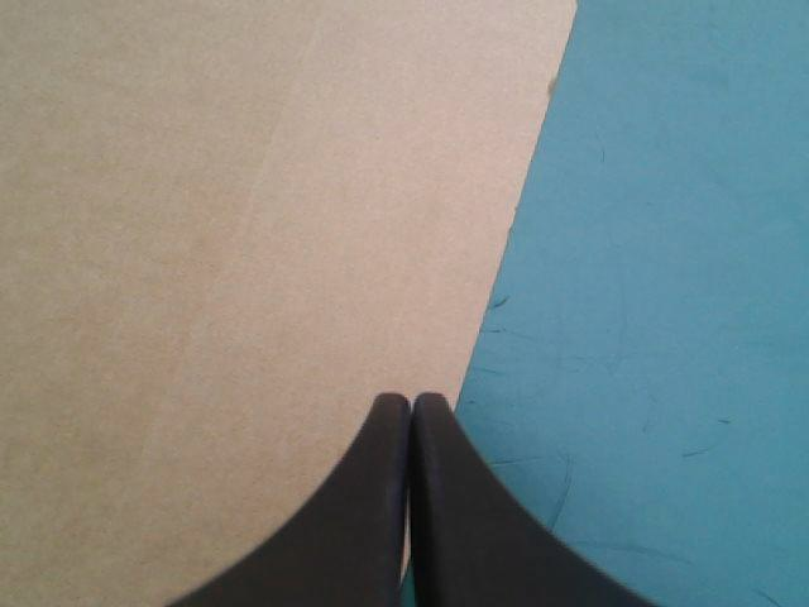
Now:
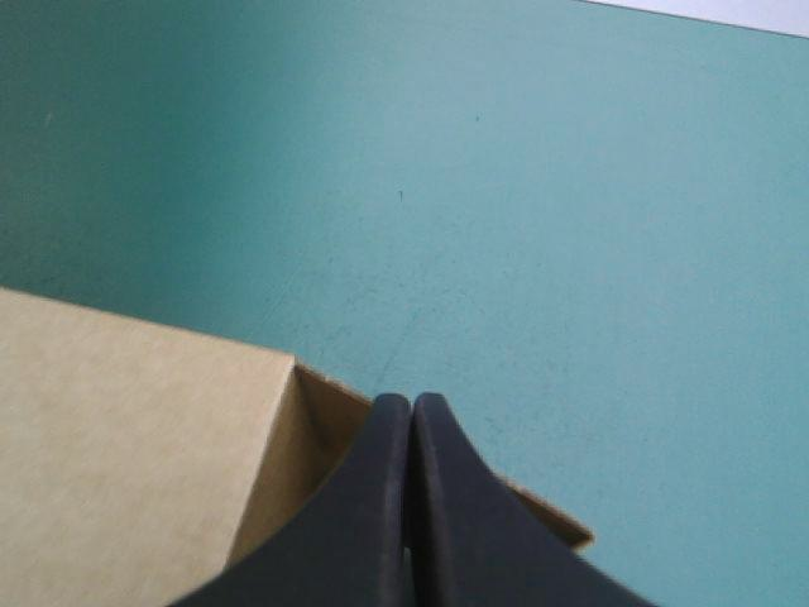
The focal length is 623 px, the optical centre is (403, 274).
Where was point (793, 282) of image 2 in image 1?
out of view
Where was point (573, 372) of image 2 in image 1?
out of view
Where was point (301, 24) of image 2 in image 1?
out of view
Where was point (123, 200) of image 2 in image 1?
out of view
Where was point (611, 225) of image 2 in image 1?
out of view
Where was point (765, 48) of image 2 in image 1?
out of view
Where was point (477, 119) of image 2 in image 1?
out of view
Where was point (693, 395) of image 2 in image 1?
out of view
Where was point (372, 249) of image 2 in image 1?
out of view
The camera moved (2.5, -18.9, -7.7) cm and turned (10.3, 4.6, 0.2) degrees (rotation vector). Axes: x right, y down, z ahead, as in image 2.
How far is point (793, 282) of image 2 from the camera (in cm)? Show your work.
Match in image 1: out of view, so can't triangulate
Estimated depth ≈ 42.7 cm
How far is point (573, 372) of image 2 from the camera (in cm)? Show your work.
Match in image 1: out of view, so can't triangulate
Estimated depth ≈ 39.1 cm
